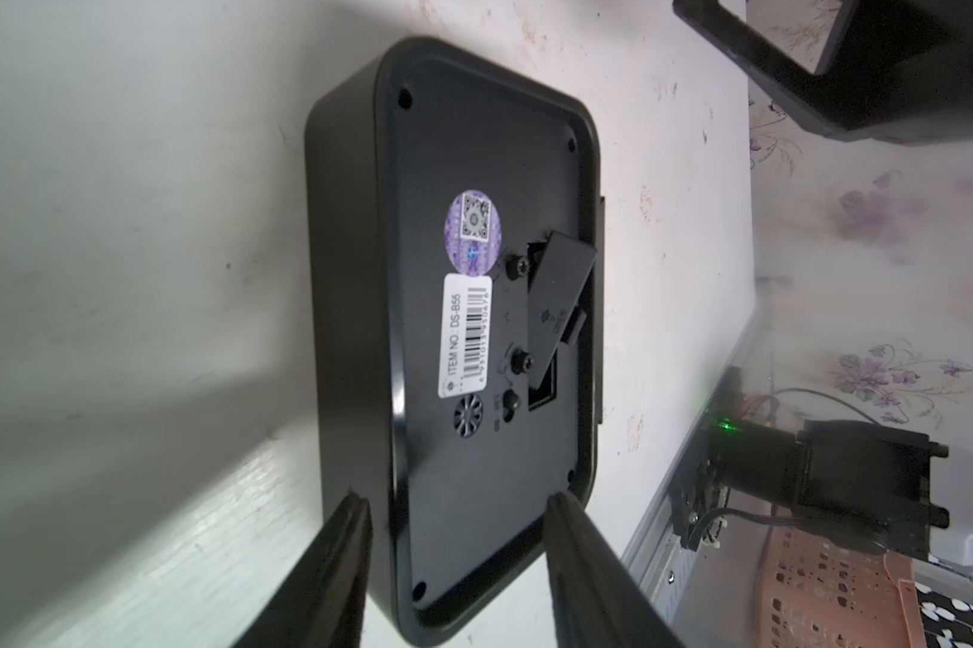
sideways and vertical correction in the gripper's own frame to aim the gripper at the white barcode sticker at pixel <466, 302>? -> 0.1 centimetres to the right and 3.4 centimetres up
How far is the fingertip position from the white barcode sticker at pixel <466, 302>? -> 4.8 centimetres
